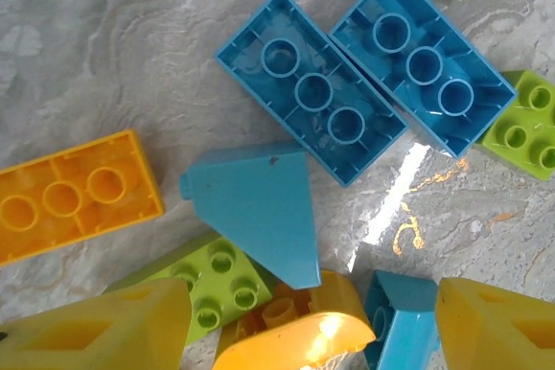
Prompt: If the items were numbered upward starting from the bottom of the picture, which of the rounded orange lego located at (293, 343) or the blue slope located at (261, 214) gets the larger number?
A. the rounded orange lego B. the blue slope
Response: B

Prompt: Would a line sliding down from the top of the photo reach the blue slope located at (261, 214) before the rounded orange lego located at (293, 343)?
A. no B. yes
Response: B

